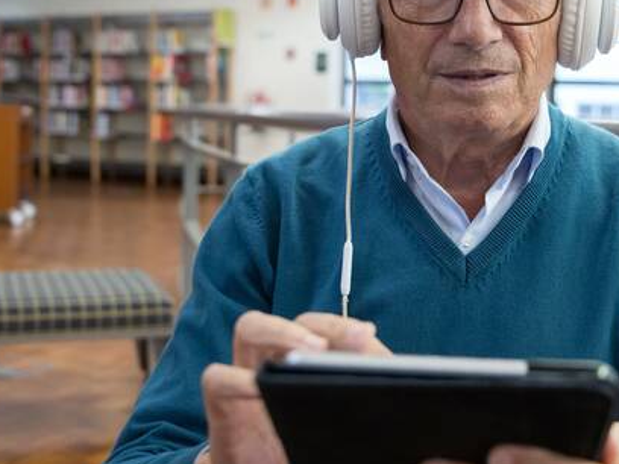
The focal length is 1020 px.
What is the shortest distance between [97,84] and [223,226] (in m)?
12.4

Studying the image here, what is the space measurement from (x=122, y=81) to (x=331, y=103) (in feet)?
9.55

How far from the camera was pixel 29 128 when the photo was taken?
29.6ft

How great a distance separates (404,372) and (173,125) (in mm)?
12145

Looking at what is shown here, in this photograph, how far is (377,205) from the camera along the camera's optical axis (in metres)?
1.01

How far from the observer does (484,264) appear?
0.95 metres

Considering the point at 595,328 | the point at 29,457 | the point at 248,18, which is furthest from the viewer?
the point at 248,18

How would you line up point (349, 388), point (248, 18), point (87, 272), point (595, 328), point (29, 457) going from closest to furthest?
1. point (349, 388)
2. point (595, 328)
3. point (29, 457)
4. point (87, 272)
5. point (248, 18)

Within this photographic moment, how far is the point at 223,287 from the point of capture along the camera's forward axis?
1001 millimetres

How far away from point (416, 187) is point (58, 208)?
8836 millimetres

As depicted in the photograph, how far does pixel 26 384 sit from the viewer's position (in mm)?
3756

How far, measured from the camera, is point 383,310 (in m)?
0.97

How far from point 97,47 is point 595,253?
12474mm

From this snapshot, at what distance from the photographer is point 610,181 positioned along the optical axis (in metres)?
1.00

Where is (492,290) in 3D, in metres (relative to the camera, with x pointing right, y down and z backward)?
(0.17, 0.05, -0.94)

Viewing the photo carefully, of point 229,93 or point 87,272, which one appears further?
point 229,93

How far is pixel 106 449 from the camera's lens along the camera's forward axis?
10.0ft

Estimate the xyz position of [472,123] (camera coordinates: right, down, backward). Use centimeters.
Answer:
(16, -11, -101)

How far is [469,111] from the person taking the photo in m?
1.00

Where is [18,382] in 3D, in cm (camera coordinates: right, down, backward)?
(-104, 54, -377)

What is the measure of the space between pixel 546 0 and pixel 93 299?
2.44 m

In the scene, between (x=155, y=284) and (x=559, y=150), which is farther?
(x=155, y=284)

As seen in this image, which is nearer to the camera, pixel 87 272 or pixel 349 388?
pixel 349 388
